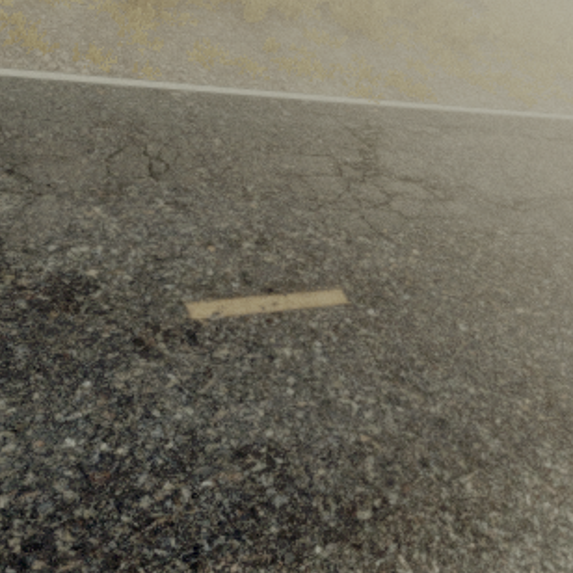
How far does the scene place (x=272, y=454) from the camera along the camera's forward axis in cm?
499

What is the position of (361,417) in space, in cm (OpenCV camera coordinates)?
(62, 111, 558)

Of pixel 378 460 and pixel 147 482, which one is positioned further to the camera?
pixel 378 460

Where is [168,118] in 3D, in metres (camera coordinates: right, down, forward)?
(-1.49, -2.12, 7.13)

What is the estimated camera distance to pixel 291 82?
9224 millimetres

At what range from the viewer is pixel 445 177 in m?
8.78

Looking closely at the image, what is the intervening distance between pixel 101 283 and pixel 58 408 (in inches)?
47.8

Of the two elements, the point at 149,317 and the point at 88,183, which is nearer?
the point at 149,317

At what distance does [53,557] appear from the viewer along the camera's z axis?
12.8 ft

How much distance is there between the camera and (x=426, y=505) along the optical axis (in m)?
5.38

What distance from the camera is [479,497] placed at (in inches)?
223

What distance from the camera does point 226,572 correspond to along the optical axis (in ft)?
14.3

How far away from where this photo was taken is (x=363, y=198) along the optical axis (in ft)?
25.1

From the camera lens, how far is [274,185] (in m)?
7.08

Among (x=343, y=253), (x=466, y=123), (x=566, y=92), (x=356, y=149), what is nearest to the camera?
(x=343, y=253)

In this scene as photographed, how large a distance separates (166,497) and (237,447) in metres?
0.70

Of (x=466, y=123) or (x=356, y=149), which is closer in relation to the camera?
(x=356, y=149)

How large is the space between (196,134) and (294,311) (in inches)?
105

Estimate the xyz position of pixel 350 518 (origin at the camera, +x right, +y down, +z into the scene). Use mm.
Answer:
(452, 1741, 5003)

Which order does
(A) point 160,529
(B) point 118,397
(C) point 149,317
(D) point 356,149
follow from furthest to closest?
(D) point 356,149 → (C) point 149,317 → (B) point 118,397 → (A) point 160,529

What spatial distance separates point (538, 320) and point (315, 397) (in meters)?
3.39

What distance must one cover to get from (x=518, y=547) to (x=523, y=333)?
2462 mm

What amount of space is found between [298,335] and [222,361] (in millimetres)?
876
